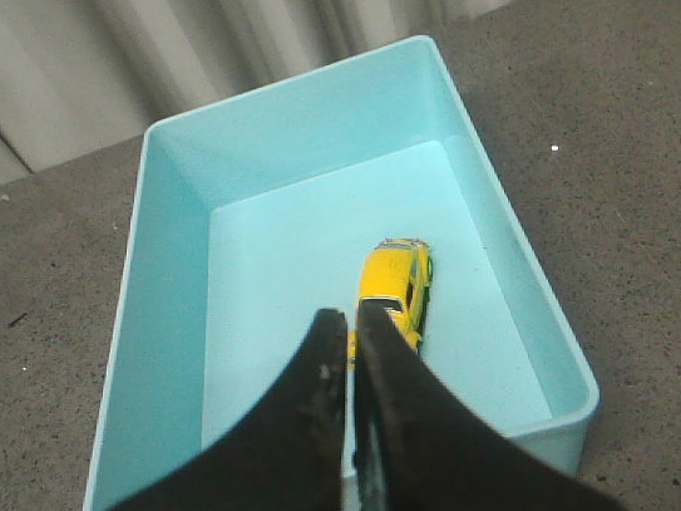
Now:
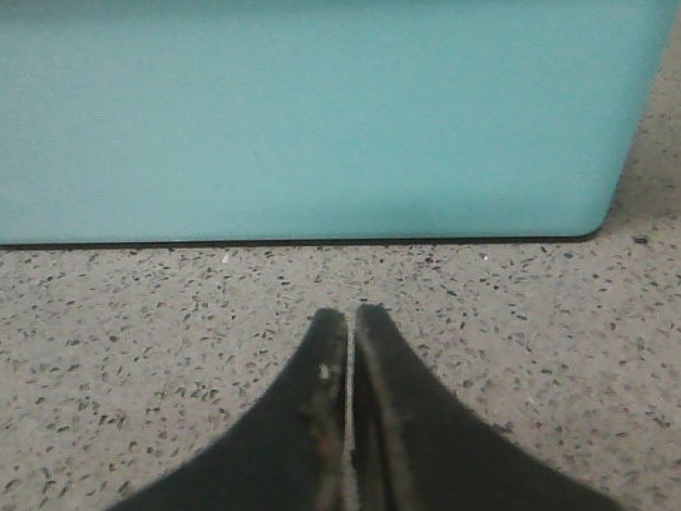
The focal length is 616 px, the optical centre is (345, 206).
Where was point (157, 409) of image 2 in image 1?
out of view
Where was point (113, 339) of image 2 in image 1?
out of view
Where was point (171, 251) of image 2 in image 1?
out of view
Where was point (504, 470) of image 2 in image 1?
on the gripper
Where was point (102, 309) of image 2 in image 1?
out of view
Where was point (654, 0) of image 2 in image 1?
[564, 441]
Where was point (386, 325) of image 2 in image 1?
on the gripper
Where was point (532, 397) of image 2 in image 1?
out of view
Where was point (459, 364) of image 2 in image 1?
out of view
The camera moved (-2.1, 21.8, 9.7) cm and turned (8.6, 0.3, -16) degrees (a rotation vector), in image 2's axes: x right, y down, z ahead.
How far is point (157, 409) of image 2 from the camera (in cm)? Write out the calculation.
In image 1: out of view, so can't triangulate
Depth by eye ≈ 16.8 cm
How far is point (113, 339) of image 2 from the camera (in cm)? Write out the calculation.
In image 1: out of view, so can't triangulate
Depth by eye ≈ 18.8 cm
